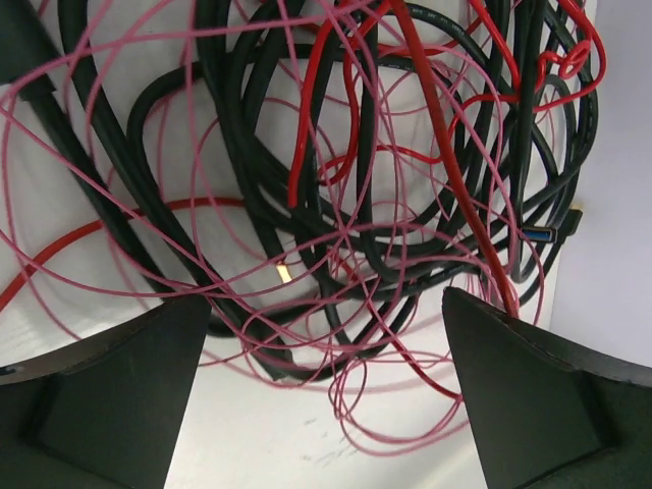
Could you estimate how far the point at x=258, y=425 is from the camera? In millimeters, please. 208 millimeters
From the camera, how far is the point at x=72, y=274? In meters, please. 0.138 meters
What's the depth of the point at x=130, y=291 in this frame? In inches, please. 5.9 inches
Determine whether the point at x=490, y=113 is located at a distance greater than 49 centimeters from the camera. No
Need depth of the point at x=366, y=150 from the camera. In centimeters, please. 15.8 centimeters
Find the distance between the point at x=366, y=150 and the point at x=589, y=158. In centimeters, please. 20.4 centimeters
